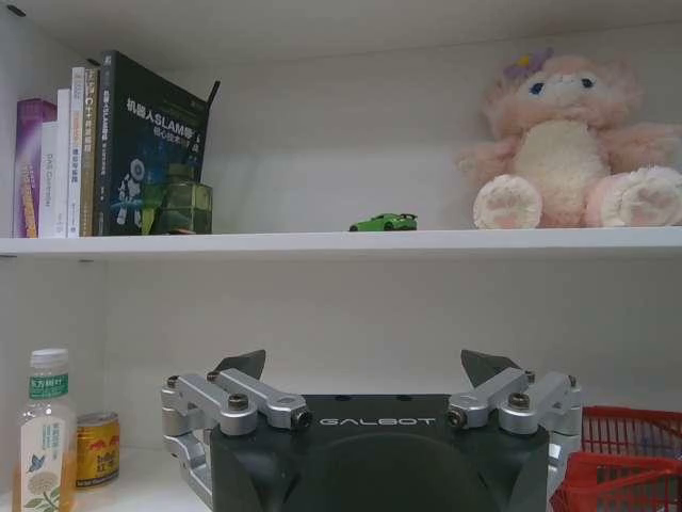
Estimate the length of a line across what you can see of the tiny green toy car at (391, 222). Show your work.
True size ≈ 6.6 cm
Opposite edges: (358, 222), (416, 222)
Size in pixels = 416 - 358 = 58 px
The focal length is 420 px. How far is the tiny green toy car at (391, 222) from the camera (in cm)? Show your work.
Distance = focal length × true size / size in pixels = 420 × 6.6 / 58 = 47.8 cm
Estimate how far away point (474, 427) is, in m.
0.130
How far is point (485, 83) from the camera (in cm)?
63.9
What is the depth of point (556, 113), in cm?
51.3
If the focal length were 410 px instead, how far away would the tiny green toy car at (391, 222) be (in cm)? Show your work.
Distance = focal length × true size / size in pixels = 410 × 6.6 / 58 = 46.7 cm
